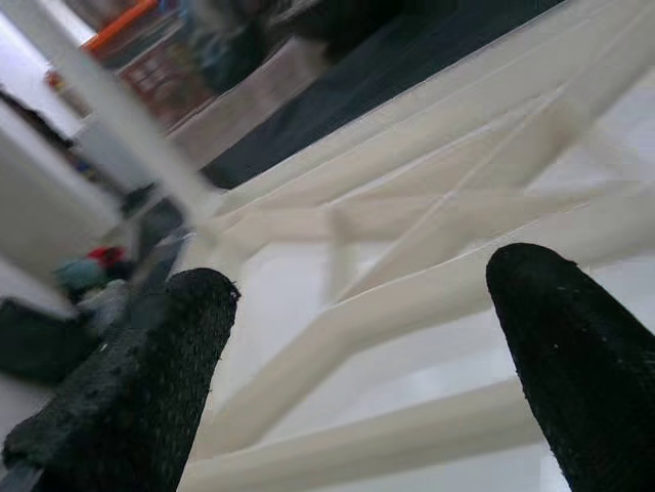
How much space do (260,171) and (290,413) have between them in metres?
0.353

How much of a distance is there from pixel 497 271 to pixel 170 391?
67mm

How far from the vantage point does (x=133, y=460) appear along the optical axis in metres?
0.060

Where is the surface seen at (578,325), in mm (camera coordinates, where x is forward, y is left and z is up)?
(71, -42, -14)

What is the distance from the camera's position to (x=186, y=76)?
101.4 cm

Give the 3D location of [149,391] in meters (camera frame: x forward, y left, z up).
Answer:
(0.063, 0.028, -0.022)

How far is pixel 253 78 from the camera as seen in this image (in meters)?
1.031

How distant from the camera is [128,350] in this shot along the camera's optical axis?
64 mm

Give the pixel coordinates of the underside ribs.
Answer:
(409, 309)

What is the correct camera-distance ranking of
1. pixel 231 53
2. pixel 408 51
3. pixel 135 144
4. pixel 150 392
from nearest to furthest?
1. pixel 150 392
2. pixel 135 144
3. pixel 408 51
4. pixel 231 53

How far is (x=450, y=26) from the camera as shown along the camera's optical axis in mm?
506

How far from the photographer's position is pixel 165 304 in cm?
7.7

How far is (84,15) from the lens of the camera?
38.74 inches

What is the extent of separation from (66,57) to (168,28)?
768mm

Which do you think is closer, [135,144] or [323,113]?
[135,144]

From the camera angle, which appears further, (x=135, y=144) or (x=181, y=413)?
(x=135, y=144)

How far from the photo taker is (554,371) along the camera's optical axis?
0.259ft

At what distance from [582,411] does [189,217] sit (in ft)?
1.141
